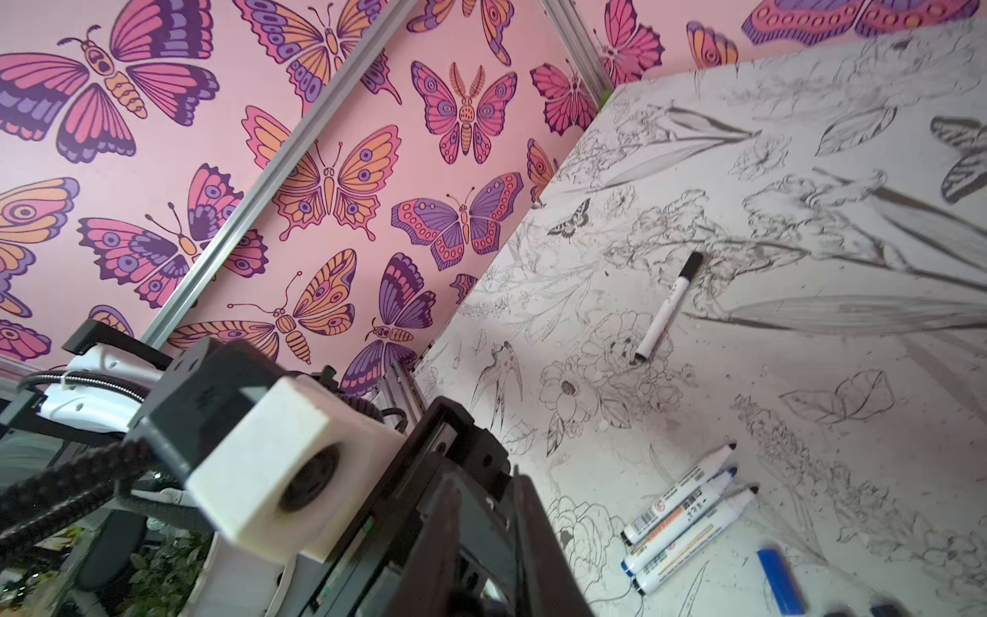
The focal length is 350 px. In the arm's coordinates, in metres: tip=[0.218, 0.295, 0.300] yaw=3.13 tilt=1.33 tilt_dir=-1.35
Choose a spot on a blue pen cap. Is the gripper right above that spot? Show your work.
Blue pen cap: at (783, 585)
Spot straight below the gripper: (749, 596)
Gap right in the picture ≈ 0.024 m
Gap up in the picture ≈ 0.002 m
Picture right, in the arm's axes = (cos(yaw), sin(yaw)) = (cos(3.13), sin(3.13)) = (-1.000, 0.012)
Picture up, in the arm's axes = (-sin(yaw), cos(yaw)) = (-0.012, -1.000)
Move = gap right × picture right + gap up × picture up = 0.024 × (-1.000, 0.012) + 0.002 × (-0.012, -1.000) = (-0.024, -0.002) m
Target = tip + move = (0.218, 0.295) + (-0.024, -0.002) = (0.194, 0.293) m
Length of the move = √((-0.024)² + (-0.002)²) = 0.024 m
Lined up (within 0.02 m)? 0.024 ≥ 0.02, so no
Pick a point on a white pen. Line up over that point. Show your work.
White pen: at (680, 286)
Spot straight below the gripper: (749, 596)
Gap right in the picture ≈ 0.056 m (measured parallel to the ground, though from here the point appears left of the landing spot)
Gap up in the picture ≈ 0.254 m
Picture right, in the arm's axes = (cos(yaw), sin(yaw)) = (cos(3.13), sin(3.13)) = (-1.000, 0.012)
Picture up, in the arm's axes = (-sin(yaw), cos(yaw)) = (-0.012, -1.000)
Move = gap right × picture right + gap up × picture up = 0.056 × (-1.000, 0.012) + 0.254 × (-0.012, -1.000) = (-0.059, -0.253) m
Target = tip + move = (0.218, 0.295) + (-0.059, -0.253) = (0.159, 0.042) m
Length of the move = √((-0.059)² + (-0.253)²) = 0.260 m
Lined up already (within 0.02 m)? 0.260 ≥ 0.02, so no
